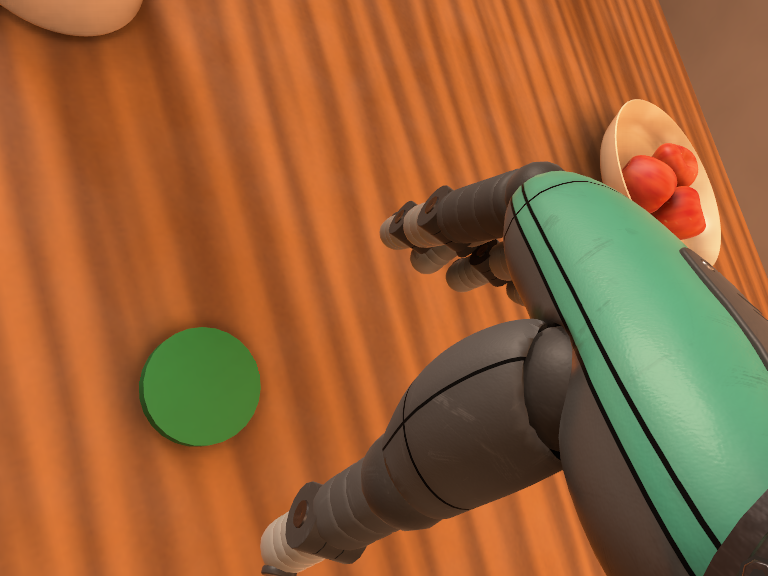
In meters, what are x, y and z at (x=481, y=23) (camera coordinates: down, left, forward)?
(-0.288, -0.106, 0.619)

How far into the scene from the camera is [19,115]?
1.043ft

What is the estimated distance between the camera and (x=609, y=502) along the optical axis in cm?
7.7

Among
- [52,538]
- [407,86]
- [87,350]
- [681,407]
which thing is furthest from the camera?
[407,86]

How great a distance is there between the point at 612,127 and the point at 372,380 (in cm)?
42.7

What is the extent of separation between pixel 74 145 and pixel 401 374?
26.1 centimetres

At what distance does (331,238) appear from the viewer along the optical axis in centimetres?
42.1

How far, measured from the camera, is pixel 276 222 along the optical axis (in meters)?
0.397

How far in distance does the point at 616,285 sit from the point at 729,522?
0.040 m

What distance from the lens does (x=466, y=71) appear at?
578mm

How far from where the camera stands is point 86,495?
11.32 inches

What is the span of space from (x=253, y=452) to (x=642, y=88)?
0.762 meters

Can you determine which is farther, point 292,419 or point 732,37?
point 732,37

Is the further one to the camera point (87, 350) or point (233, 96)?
point (233, 96)

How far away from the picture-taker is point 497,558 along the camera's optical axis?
430mm

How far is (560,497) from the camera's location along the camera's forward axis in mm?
489

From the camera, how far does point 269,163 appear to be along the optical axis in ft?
1.336

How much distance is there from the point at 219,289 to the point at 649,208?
504mm

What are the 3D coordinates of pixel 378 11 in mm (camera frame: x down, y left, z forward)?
(-254, 5, 523)

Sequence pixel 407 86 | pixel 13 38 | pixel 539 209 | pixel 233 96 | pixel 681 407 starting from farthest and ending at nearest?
pixel 407 86, pixel 233 96, pixel 13 38, pixel 539 209, pixel 681 407

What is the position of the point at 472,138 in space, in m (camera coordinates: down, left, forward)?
(-0.146, -0.086, 0.554)

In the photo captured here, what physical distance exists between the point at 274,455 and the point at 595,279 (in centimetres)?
29.3
